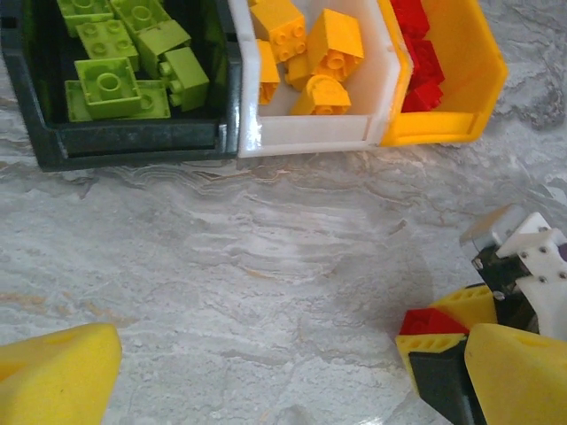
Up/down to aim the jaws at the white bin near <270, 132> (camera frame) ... Up.
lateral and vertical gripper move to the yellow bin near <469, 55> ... 16.7 centimetres to the right, then 6.6 centimetres up.
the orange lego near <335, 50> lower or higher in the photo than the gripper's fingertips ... Higher.
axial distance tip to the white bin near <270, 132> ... 17.7 centimetres.
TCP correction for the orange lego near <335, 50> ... 3.2 centimetres to the right, then 7.0 centimetres up.
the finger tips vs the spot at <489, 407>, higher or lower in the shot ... Higher.
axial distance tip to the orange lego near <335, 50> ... 21.8 centimetres.
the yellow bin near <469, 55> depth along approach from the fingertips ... 29.0 centimetres.
